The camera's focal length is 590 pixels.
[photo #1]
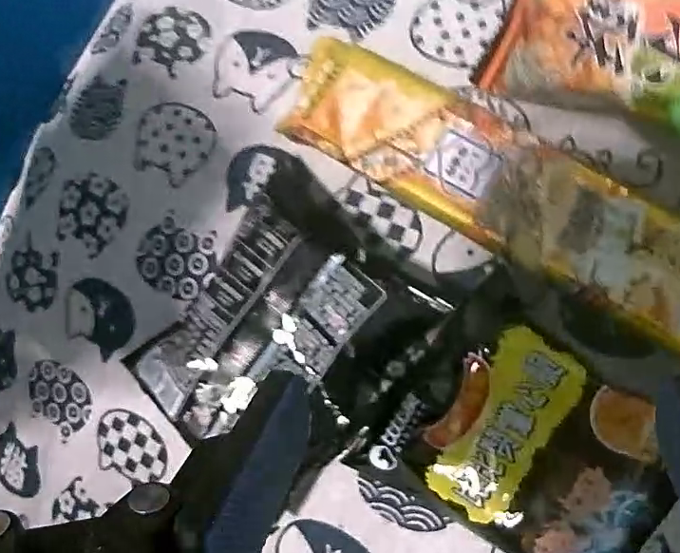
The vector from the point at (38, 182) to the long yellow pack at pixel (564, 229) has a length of 10 in.
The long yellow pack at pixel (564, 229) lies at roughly 7 in from the camera.
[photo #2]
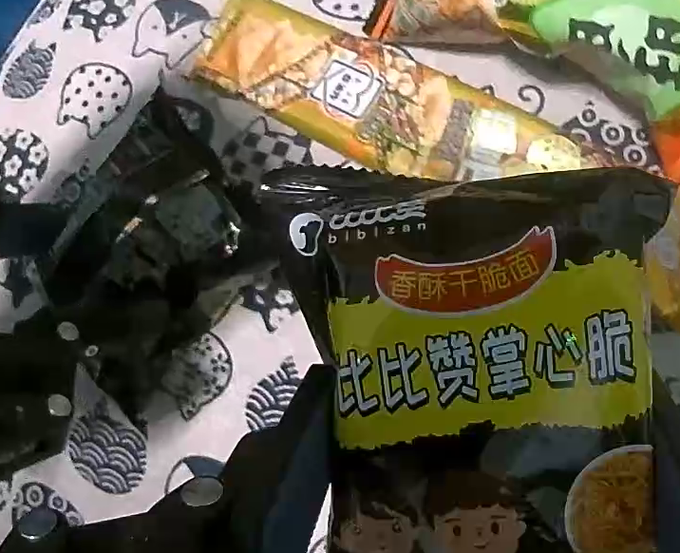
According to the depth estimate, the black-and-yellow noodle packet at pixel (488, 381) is 4 in from the camera.
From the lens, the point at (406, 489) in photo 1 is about 8 in away.
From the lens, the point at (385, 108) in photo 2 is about 8 in away.
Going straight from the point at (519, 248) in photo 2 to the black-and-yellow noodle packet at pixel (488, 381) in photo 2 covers 1 in.
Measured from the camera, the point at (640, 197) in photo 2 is 4 in away.
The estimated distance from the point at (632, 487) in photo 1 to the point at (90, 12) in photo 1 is 13 in.
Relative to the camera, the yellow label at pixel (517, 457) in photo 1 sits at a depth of 7 in.
